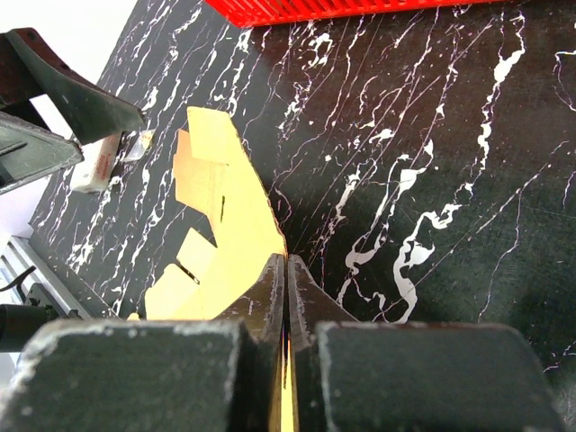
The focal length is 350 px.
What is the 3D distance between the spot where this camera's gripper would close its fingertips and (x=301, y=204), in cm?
18.4

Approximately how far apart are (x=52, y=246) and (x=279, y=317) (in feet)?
2.129

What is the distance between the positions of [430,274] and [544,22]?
0.669 feet

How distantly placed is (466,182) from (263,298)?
213 mm

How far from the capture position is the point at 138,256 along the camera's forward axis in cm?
44.8

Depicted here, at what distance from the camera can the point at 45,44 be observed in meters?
0.295

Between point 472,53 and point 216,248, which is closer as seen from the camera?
point 472,53

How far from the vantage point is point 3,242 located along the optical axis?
0.696 meters

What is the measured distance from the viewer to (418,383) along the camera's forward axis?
31mm

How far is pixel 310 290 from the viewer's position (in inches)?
4.04

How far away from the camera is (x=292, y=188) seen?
34.1 cm

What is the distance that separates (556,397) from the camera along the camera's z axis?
19.4cm

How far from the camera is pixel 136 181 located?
19.83 inches

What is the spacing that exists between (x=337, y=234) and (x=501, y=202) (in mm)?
123

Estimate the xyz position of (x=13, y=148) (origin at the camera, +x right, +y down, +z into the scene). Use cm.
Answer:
(-18.2, -4.6, 22.7)

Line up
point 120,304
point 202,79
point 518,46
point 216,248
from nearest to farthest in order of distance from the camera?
1. point 518,46
2. point 216,248
3. point 120,304
4. point 202,79

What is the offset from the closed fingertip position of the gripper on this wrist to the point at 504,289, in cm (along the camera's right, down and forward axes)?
(13.7, 2.5, 7.3)

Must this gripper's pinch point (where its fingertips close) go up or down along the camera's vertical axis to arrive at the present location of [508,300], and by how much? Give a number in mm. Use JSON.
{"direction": "down", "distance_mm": 31}

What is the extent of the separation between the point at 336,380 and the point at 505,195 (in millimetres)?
252

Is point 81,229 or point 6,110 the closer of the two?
point 6,110

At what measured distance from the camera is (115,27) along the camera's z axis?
713 mm

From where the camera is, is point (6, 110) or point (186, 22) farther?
point (186, 22)

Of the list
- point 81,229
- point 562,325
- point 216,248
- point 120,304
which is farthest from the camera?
point 81,229

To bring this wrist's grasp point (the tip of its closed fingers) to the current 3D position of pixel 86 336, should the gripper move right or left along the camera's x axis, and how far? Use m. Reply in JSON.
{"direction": "left", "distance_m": 0.018}

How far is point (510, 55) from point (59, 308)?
2.012 ft

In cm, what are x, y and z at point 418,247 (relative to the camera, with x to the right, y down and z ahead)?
(9.3, 2.1, 25.9)

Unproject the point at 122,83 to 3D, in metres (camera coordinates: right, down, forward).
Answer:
(-0.302, -0.245, 0.626)
